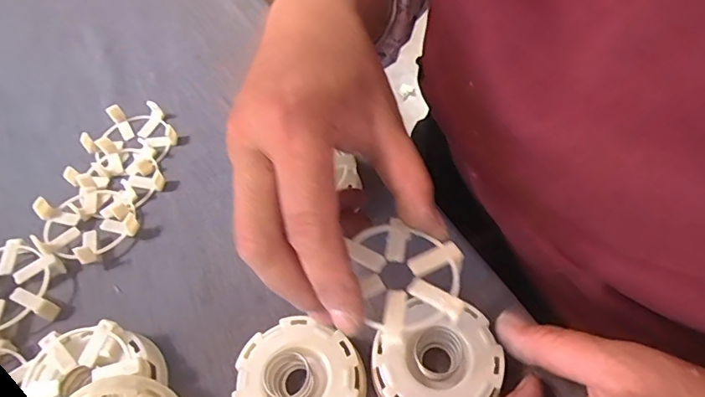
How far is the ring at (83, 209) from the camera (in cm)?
32.4
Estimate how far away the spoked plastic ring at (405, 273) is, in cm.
22.9
